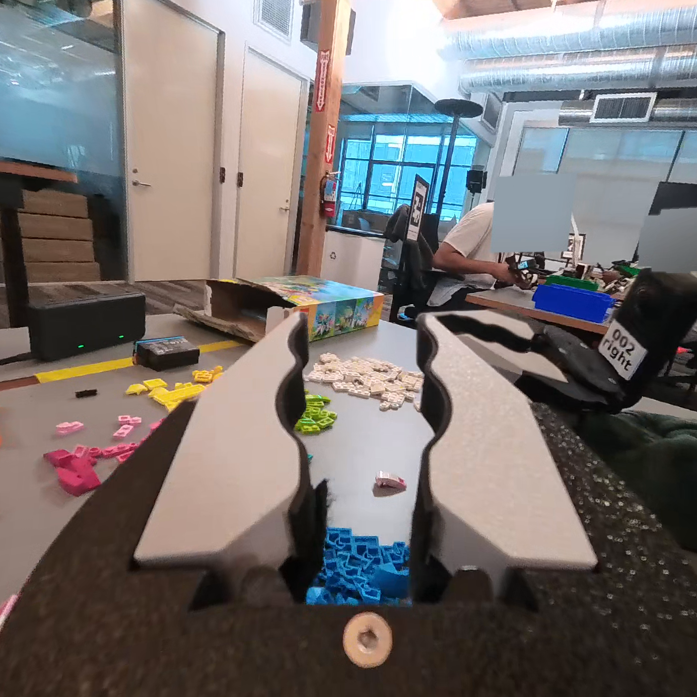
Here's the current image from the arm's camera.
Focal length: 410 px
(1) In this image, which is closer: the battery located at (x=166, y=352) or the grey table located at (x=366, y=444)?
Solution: the grey table
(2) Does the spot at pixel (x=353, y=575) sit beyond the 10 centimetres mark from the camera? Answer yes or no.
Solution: yes
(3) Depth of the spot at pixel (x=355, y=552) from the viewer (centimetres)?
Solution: approx. 22.3 centimetres
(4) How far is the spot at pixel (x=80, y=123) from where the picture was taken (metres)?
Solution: approx. 3.369 metres
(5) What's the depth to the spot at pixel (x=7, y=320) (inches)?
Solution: approx. 100.9 inches
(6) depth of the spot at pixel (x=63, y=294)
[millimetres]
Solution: approx. 3259 millimetres
